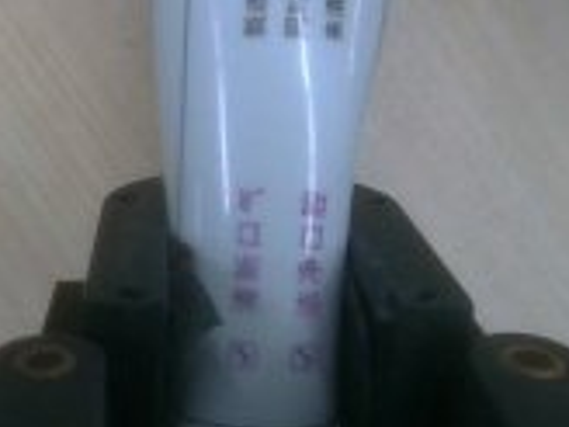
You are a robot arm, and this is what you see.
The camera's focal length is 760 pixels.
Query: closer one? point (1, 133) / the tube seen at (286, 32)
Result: In the depth comparison of point (1, 133) and the tube seen at (286, 32), the closer one is the tube seen at (286, 32).
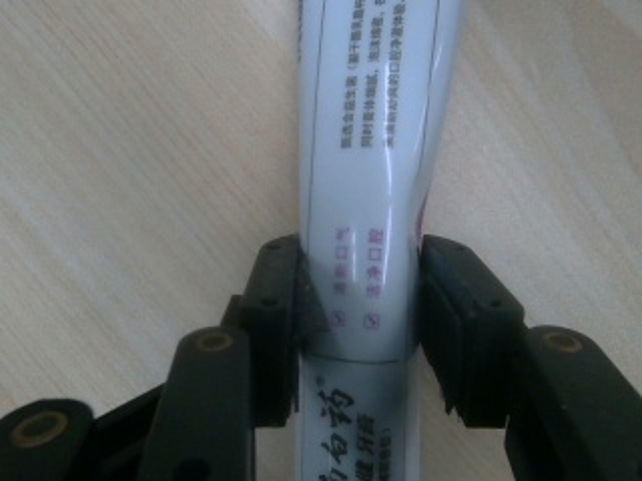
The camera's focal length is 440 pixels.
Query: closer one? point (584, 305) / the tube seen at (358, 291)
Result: In the depth comparison of point (584, 305) and the tube seen at (358, 291), the closer one is the tube seen at (358, 291).
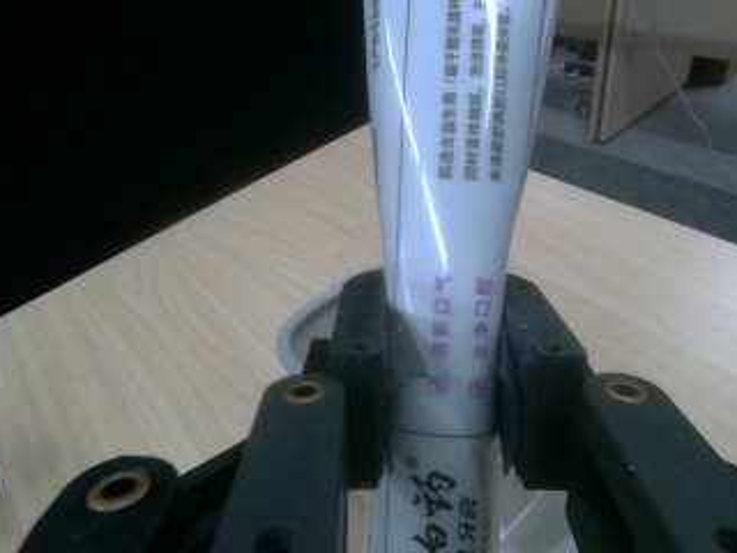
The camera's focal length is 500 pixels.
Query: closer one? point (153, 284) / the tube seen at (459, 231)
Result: In the depth comparison of point (153, 284) and the tube seen at (459, 231), the closer one is the tube seen at (459, 231).
